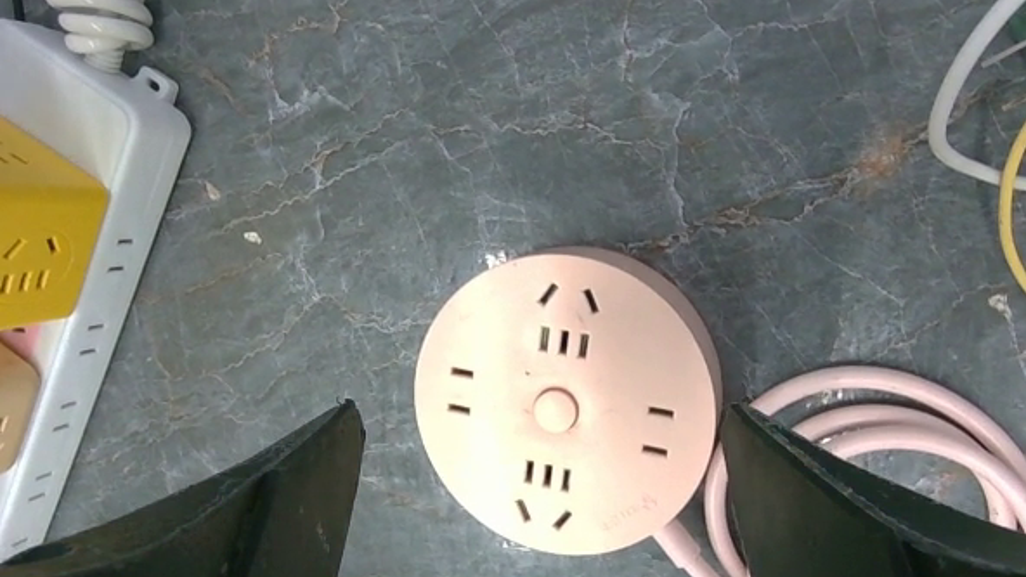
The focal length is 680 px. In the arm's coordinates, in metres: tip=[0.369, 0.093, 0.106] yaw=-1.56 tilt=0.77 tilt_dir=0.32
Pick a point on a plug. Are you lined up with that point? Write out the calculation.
Plug: pixel (52, 205)
Spot straight below the gripper: (604, 365)
Offset right in the picture ≈ -0.188 m
Offset up in the picture ≈ 0.052 m
Picture right, in the arm's axes = (cos(yaw), sin(yaw)) = (cos(-1.56), sin(-1.56)) = (0.011, -1.000)
Picture up, in the arm's axes = (-sin(yaw), cos(yaw)) = (1.000, 0.011)
Move = offset right × picture right + offset up × picture up = -0.188 × (0.011, -1.000) + 0.052 × (1.000, 0.011) = (0.050, 0.189) m
Goal = tip + move = (0.369, 0.093) + (0.050, 0.189) = (0.419, 0.282) m
Distance to move = √(0.050² + 0.189²) = 0.196 m
Lined up (within 0.02 m)? 0.196 ≥ 0.02, so no
